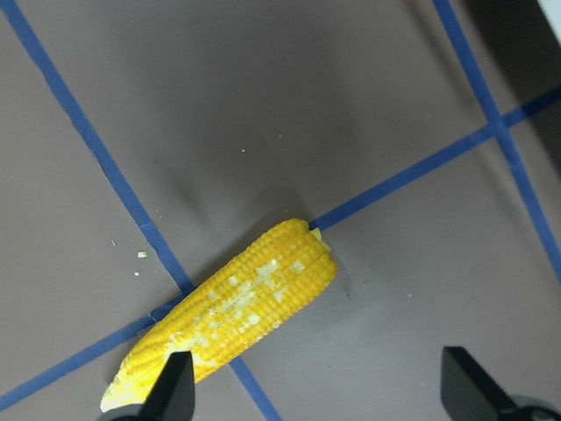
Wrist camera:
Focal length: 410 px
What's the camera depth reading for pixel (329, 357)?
11.8 in.
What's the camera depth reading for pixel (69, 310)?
11.0 in.
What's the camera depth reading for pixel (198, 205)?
10.8 in.
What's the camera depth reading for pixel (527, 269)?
11.8 in.
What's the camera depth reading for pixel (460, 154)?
11.1 in.
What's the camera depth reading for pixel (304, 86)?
10.5 in.
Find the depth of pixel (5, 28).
9.8 in.
